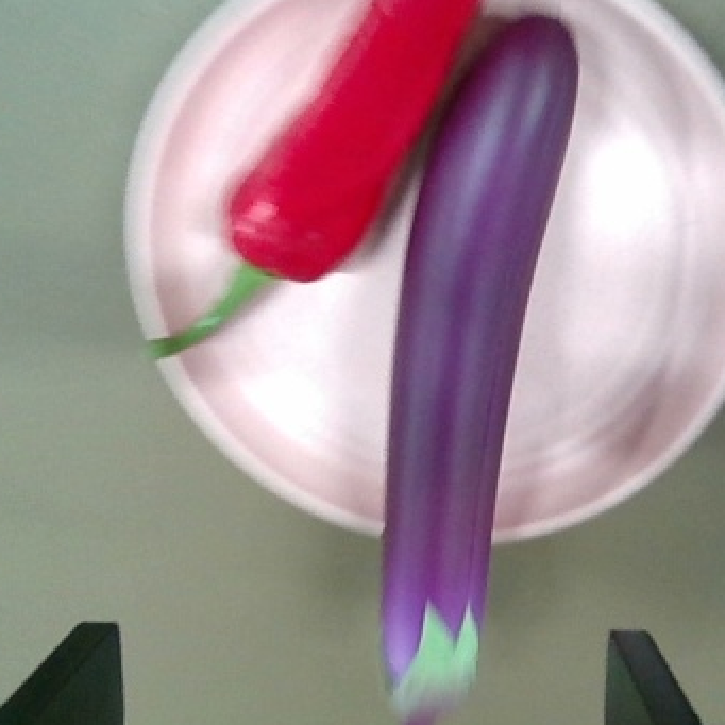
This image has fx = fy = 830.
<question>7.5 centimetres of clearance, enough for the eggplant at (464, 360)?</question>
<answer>yes</answer>
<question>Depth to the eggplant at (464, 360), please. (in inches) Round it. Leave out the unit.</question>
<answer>10</answer>
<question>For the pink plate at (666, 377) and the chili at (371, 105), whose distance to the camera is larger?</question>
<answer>pink plate</answer>
